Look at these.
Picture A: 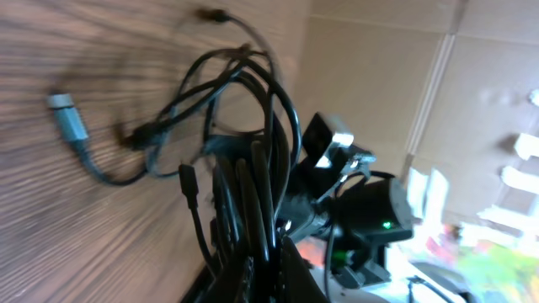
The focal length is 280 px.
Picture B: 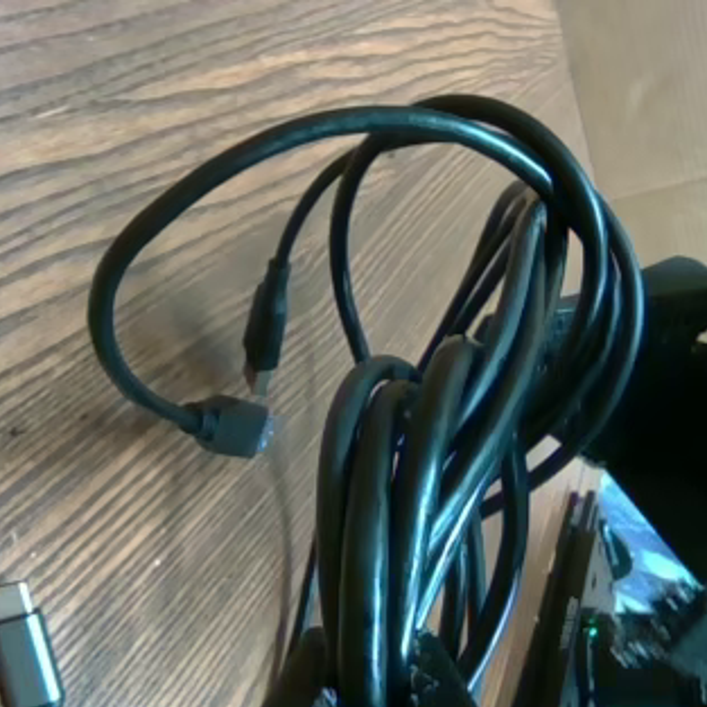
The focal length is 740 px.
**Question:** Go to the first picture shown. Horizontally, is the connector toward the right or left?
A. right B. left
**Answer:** B

